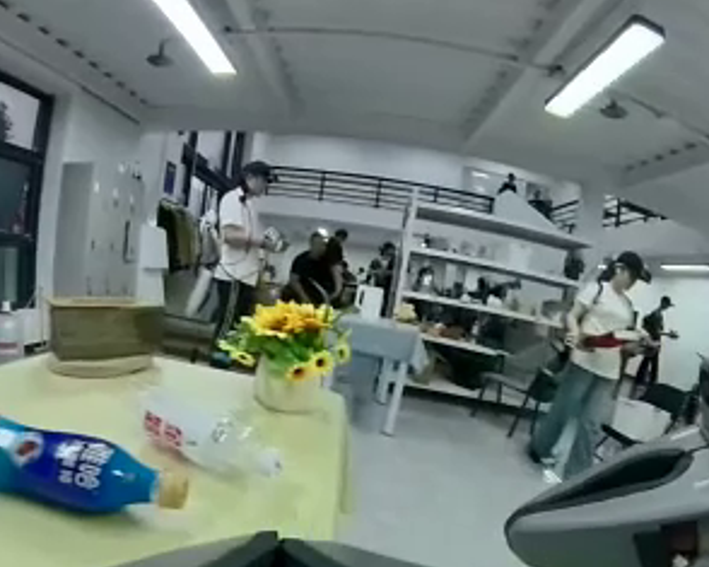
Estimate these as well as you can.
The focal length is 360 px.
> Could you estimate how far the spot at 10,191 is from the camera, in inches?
~98.3 inches
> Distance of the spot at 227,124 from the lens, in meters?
~4.073 meters
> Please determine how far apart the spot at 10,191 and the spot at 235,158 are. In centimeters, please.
~378.7 centimeters
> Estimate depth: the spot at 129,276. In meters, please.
~3.486 meters
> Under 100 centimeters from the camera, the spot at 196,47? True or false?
false
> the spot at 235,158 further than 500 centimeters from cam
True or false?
true
